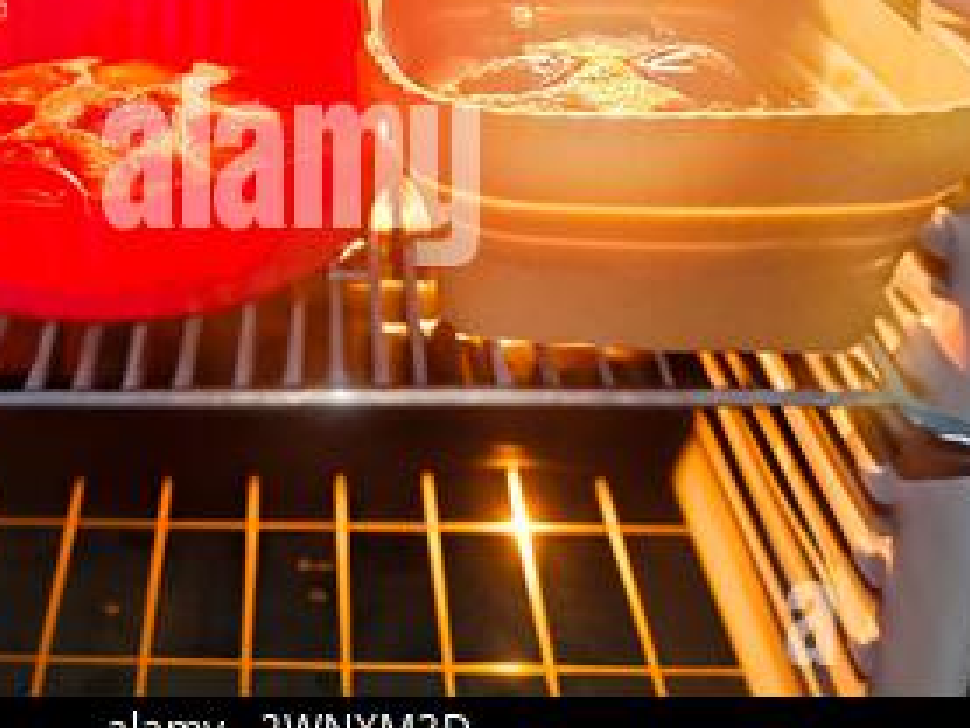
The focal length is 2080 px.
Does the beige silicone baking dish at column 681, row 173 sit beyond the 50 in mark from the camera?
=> nope
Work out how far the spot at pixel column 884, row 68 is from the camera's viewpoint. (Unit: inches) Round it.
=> about 27 in
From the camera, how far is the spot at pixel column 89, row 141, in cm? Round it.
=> about 69 cm
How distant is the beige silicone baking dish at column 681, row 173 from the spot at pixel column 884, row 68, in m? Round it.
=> about 0.11 m
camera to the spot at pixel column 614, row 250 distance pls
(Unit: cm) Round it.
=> about 65 cm
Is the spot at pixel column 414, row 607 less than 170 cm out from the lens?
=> yep
